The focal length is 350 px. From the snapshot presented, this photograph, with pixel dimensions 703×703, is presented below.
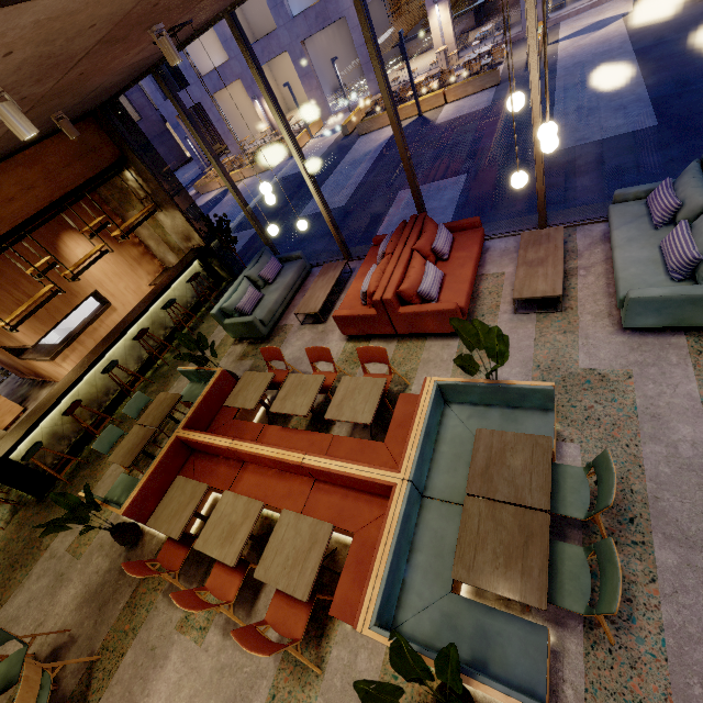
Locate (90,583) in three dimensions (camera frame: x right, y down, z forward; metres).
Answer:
(-3.73, 3.32, 5.02)

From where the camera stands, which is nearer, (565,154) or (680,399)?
(680,399)

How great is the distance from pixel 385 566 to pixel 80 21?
15.4 ft

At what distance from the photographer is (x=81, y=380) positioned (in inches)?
281

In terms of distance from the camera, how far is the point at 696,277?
374cm

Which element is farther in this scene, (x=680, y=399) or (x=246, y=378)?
(x=246, y=378)

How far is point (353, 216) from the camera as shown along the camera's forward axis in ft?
35.4

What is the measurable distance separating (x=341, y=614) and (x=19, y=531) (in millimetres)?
7029

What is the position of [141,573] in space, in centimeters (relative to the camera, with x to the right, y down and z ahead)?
(-228, 241, 381)

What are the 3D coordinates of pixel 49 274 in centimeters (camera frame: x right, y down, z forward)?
(-738, -190, 860)

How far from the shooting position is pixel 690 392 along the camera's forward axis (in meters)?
3.54

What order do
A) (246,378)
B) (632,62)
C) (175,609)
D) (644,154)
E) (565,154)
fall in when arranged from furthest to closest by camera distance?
(632,62)
(565,154)
(644,154)
(246,378)
(175,609)

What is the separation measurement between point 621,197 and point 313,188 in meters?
5.16

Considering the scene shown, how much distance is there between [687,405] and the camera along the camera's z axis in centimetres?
348

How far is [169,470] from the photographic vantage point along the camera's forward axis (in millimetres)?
5043

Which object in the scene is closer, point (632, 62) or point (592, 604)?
point (592, 604)

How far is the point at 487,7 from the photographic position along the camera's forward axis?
21781mm

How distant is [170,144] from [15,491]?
40.6 metres

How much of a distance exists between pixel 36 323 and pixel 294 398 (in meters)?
7.80

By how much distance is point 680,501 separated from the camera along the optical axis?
3.03 m

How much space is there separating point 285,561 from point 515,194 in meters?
8.42

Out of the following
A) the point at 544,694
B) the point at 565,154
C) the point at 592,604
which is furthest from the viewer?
the point at 565,154

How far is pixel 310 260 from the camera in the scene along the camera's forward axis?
9062 millimetres
